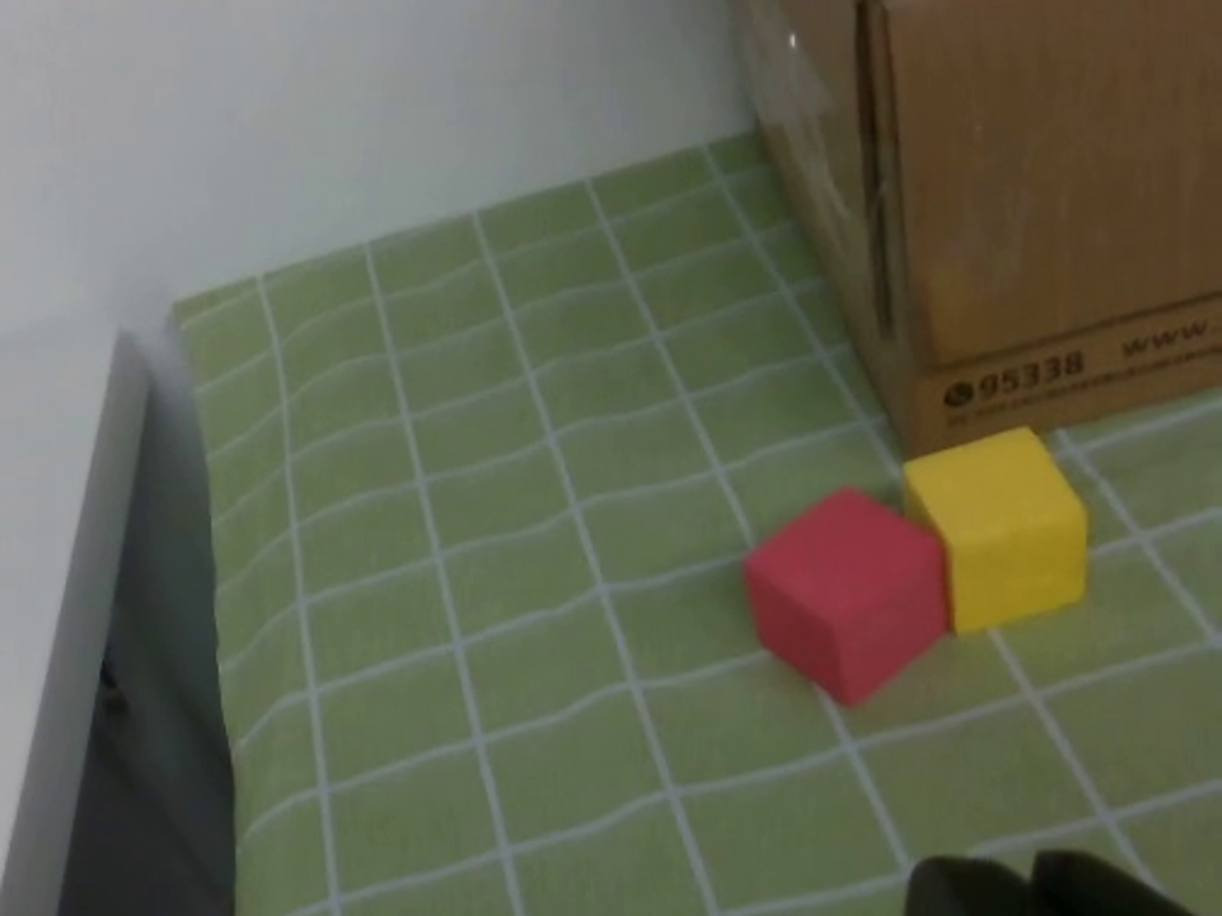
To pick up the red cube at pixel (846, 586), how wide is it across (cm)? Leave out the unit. 5.7
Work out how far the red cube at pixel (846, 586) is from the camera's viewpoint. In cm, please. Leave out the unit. 41.2
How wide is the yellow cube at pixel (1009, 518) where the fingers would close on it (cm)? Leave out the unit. 3.8
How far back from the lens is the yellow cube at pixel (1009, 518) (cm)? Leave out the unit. 41.3
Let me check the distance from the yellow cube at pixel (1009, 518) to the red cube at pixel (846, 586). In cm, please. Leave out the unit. 4.9
